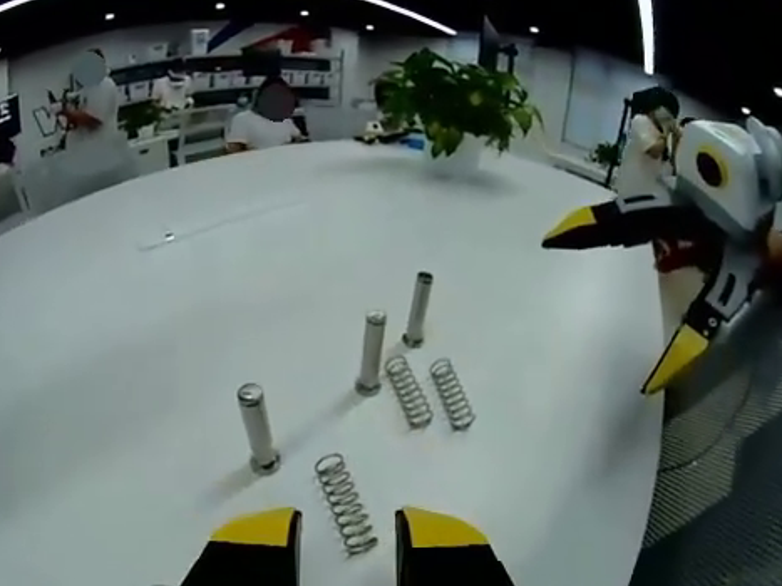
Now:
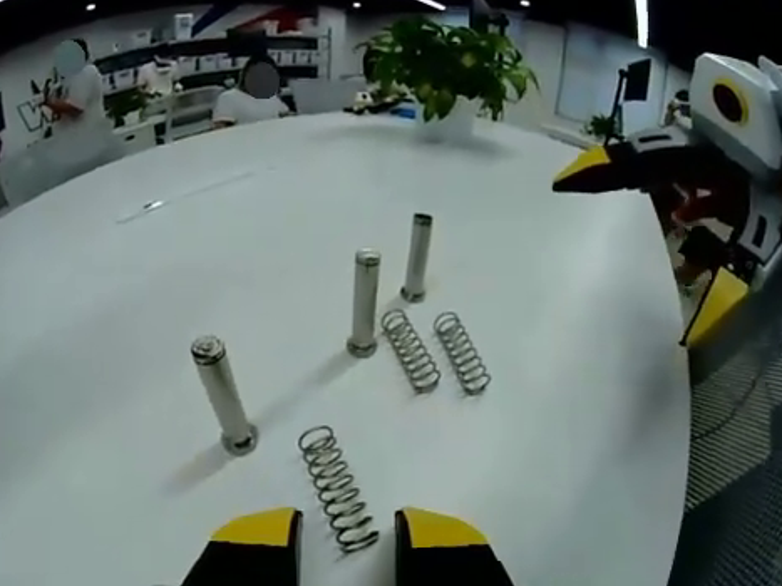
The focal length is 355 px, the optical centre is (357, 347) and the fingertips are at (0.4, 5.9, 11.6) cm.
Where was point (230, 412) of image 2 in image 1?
[260, 440]
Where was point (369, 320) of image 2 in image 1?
[375, 365]
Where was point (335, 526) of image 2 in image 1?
[343, 534]
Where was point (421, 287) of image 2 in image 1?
[420, 334]
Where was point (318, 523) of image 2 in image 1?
[330, 530]
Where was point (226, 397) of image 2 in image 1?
[261, 430]
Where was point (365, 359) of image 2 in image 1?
[371, 397]
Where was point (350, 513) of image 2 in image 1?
[356, 523]
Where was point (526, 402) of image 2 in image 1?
[506, 438]
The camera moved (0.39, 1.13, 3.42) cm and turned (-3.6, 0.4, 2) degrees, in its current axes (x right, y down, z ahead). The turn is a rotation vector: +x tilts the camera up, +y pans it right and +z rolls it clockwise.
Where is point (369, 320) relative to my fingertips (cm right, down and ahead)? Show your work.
Match in image 1: (375, 365)
Lens distortion: small
With the camera's turn undone = (375, 365) rotated by (3.6, -0.4, -2) degrees = (373, 342)
Parallax in y = 342 − 320 = 22 px
Pixels from centre = 342 − 347 = -5 px
Depth = (focal length × move down − pixels from centre × move ahead) / parallax = (355 × 1.13 − (-5) × 3.42) / 22 = (401.15 − (-17.1)) / 22 = 418.25 / 22 = 19.0 cm
Right of the camera = (x − centre x) × depth / focal length = (369 − 357) × 19.0 / 355 = 0.6 cm
Down from the camera = (y − centre y) × depth / focal length = (320 − 347) × 19.0 / 355 = -1.4 cm
From the fingertips = (right, down, depth) − fingertips = (0.6, -1.4, 19.0) − (0.4, 5.9, 11.6) = (0.2, -7.3, 7.4) cm
If I closed now, would that point be between the fingertips? no
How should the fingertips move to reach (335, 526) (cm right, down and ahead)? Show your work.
Match in image 1: (343, 534)
Lens distortion: too large to triangulate
Depth ≈ 12.5 cm
Right of the camera ≈ -0.8 cm
Down from the camera ≈ 7.0 cm
From the fingertips = (right, down, depth) − fingertips = (-0.8, 7.0, 12.5) − (0.4, 5.9, 11.6) = (-1.2, 1.1, 0.9) cm
If I closed now, would that point be between the fingertips? maybe
